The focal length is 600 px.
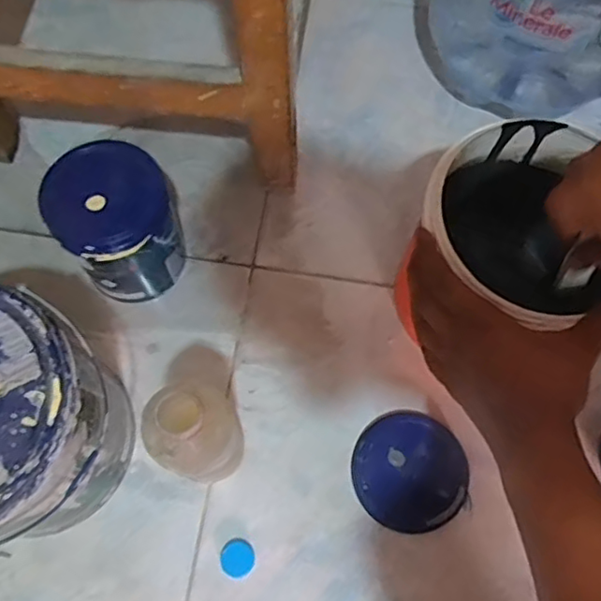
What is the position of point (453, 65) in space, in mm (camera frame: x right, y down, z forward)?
(180, -276, 704)

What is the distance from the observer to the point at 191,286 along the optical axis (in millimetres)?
642

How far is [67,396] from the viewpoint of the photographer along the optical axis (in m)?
0.405

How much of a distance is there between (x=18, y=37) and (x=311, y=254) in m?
0.490

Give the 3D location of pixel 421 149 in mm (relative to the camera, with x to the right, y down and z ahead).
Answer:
(145, -181, 713)

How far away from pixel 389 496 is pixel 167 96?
42.6cm

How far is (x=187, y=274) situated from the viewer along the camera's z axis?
0.647 meters

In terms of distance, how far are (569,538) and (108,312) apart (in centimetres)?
48.0

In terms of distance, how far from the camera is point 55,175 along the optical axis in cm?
52.2

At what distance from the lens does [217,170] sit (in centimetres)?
69.5

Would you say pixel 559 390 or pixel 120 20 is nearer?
pixel 559 390

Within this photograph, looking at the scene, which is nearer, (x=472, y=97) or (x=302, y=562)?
(x=302, y=562)

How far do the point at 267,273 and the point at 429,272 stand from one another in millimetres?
240

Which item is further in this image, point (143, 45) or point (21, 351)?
point (143, 45)

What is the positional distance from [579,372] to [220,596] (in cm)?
36.4

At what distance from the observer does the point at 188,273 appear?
0.648 metres

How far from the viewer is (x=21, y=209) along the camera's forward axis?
673 millimetres

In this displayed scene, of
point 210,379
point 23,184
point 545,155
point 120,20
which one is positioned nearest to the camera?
point 545,155

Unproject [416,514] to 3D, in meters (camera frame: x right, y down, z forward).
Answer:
(0.109, 0.201, 0.561)

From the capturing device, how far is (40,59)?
0.543 meters

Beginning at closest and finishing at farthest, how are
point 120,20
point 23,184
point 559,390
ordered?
point 559,390 < point 23,184 < point 120,20

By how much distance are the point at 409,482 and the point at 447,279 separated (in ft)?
0.730

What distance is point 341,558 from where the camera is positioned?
0.553 m
